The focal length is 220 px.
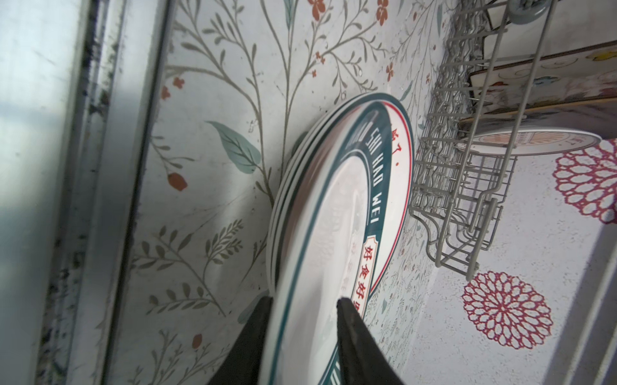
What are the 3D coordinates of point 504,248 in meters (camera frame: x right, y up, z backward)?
(0.521, -0.150, -0.566)

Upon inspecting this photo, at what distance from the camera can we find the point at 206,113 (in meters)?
0.098

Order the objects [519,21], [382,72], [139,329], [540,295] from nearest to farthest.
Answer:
[139,329]
[382,72]
[519,21]
[540,295]

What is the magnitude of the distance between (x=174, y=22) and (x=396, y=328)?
0.562 metres

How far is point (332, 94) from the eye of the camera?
0.503 ft

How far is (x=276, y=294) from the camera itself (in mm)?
80

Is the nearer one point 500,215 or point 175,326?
point 175,326

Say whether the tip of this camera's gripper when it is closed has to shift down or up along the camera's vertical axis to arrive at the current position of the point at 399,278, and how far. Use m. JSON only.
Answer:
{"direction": "down", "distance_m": 0.106}

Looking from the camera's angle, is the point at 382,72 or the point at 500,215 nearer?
the point at 382,72

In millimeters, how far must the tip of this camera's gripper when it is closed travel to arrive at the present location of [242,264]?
53

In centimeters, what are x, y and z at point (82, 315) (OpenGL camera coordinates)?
(-8.6, -4.6, -8.3)

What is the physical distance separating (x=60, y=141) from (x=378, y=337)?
455 mm

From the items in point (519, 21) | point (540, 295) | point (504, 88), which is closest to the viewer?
point (519, 21)

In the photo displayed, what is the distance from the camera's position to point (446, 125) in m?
0.364

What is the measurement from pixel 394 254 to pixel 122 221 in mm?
341

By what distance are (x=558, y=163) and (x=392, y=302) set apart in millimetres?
526

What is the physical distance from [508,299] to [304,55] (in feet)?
2.474

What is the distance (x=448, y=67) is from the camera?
30.2 cm

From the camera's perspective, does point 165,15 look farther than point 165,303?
No

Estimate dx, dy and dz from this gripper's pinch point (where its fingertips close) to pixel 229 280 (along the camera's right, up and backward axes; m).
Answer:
(-0.044, -0.001, -0.033)

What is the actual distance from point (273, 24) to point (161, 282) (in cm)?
13.1

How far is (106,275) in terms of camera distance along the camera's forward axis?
3.37 inches

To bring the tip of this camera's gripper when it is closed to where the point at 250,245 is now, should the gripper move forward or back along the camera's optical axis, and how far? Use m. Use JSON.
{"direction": "forward", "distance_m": 0.038}

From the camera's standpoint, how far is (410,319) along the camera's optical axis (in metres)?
0.554

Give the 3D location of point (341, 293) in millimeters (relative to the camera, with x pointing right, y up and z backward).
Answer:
(29, -82, -178)

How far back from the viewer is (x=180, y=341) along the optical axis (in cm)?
11.5

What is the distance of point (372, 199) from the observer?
0.190 m
